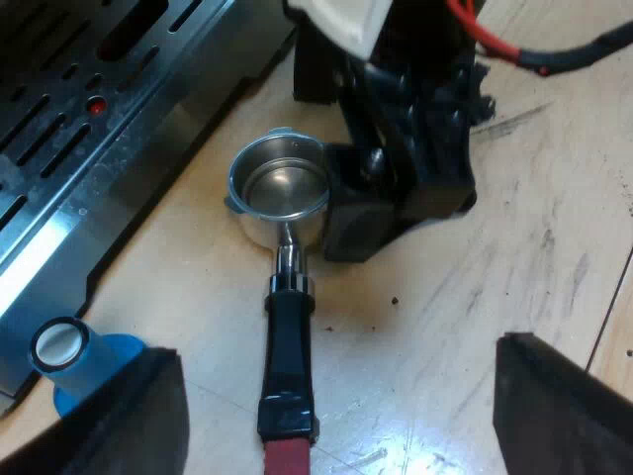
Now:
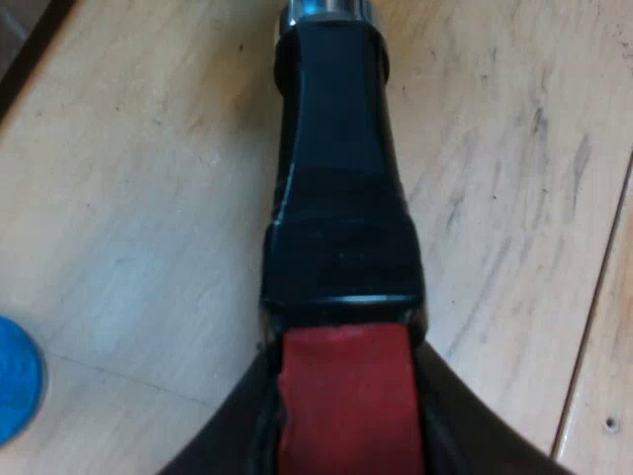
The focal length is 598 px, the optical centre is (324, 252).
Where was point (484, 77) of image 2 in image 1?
[506, 203]
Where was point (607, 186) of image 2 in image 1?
[600, 293]
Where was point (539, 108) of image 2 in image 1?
[549, 229]
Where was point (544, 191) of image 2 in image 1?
[547, 293]
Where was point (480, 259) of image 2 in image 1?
[491, 339]
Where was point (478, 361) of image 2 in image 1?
[482, 418]
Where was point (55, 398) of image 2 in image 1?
hidden
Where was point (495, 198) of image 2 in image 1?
[507, 294]
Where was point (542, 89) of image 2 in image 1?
[552, 215]
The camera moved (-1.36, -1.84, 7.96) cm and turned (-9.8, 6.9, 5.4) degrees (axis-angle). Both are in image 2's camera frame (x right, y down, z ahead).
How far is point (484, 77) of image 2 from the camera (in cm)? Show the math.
In image 1: (506, 203)
Lens distortion: small
Corrected for the turn = (506, 203) rotated by (9.8, -6.9, -5.4) degrees = (424, 87)
Parallax in x = 424 − 484 = -60 px
Pixels from centre = 424 − 324 = 100 px
Depth = (focal length × move right − pixels from centre × move ahead) / parallax = (598 × (-1.36) − 100 × 7.96) / (-60) = (-813.28 − 796) / (-60) = -1609.28 / (-60) = 26.8 cm
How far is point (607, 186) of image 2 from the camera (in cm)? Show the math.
In image 1: (600, 293)
Lens distortion: small
Corrected for the turn = (600, 293) rotated by (9.8, -6.9, -5.4) degrees = (516, 169)
Parallax in x = 516 − 607 = -91 px
Pixels from centre = 516 − 324 = 192 px
Depth = (focal length × move right − pixels from centre × move ahead) / parallax = (598 × (-1.36) − 192 × 7.96) / (-91) = (-813.28 − 1528.32) / (-91) = -2341.6 / (-91) = 25.7 cm
